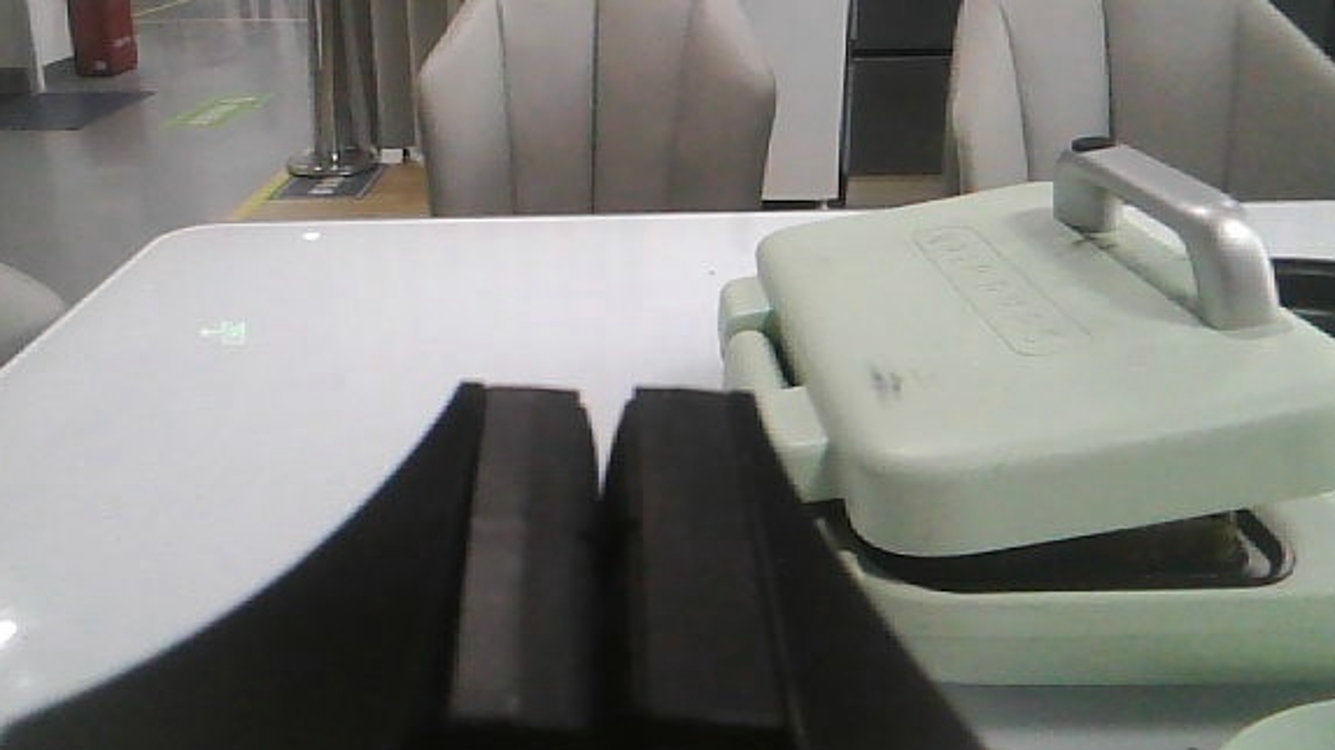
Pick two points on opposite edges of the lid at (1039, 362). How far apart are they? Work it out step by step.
Real size: about 15.9 cm
Edge pixels: (812, 402), (1294, 318)
Size in pixels = sqrt((1294 - 812)^2 + (402 - 318)^2) = 489 px
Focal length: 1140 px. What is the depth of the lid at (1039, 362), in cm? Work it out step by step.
Distance from the camera = focal length * real size / size in pixels = 1140 * 15.9 / 489 = 37.1 cm
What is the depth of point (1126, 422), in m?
0.35
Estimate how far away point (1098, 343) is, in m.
0.39
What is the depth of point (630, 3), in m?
1.63
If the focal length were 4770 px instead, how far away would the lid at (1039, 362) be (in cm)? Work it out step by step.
Distance from the camera = focal length * real size / size in pixels = 4770 * 15.9 / 489 = 155.1 cm
